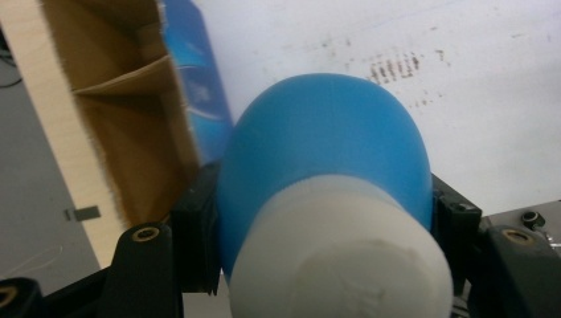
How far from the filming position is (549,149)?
0.397 m

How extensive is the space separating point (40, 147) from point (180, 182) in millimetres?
1099

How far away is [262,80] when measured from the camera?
1.321 feet

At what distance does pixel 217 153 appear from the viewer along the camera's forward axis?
31.0 centimetres

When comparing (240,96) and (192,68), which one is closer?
(192,68)

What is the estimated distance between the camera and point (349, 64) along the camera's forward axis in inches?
15.41

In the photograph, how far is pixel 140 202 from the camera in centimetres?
31.0

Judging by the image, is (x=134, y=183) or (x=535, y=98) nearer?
(x=134, y=183)

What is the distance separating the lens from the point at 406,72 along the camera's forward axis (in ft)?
1.276

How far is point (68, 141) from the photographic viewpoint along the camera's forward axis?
1.495 ft

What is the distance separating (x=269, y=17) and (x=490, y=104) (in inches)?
12.75

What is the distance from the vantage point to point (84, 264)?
1216 mm

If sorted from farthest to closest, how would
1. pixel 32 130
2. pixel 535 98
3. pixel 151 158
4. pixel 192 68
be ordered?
pixel 32 130
pixel 535 98
pixel 151 158
pixel 192 68

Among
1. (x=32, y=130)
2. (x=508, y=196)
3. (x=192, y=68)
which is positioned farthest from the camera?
(x=32, y=130)

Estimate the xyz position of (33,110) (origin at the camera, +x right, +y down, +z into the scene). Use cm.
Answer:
(-96.8, -19.1, 111.7)

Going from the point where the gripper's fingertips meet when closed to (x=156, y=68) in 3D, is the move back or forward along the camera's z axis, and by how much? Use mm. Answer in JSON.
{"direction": "forward", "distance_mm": 143}

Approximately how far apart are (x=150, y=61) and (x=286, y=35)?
197 millimetres

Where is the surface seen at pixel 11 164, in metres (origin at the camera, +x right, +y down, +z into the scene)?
(-1.094, 0.023, 1.157)

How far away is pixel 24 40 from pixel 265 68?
36.5cm

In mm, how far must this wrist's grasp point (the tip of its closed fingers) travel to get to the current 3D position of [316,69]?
313

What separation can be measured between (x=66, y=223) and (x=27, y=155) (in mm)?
312

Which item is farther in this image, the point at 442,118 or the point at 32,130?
the point at 32,130

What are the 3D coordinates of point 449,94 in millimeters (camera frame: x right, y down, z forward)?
(231, -88, 391)

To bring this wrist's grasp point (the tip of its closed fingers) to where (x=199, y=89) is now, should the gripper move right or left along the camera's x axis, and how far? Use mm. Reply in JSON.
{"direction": "left", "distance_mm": 94}

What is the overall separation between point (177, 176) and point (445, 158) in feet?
1.247

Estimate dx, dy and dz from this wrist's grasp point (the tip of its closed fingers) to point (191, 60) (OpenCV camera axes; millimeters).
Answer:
(-101, -109, 180)

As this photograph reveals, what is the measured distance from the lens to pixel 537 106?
388 mm
